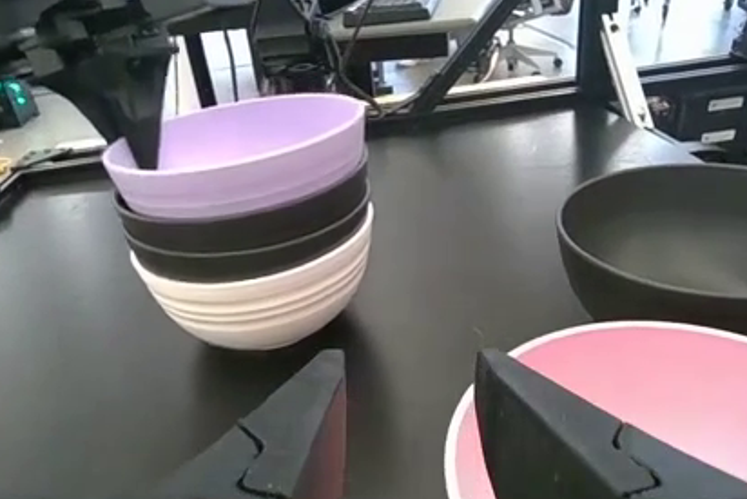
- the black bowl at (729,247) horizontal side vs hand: Right
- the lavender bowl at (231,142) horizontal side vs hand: Left
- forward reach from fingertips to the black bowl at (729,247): 23.9 centimetres
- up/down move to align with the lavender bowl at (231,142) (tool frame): 0.6 centimetres up
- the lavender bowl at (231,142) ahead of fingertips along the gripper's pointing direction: 30.7 centimetres
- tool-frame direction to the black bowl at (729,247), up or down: Down
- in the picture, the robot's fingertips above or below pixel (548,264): Below
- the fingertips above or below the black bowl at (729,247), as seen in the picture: Below
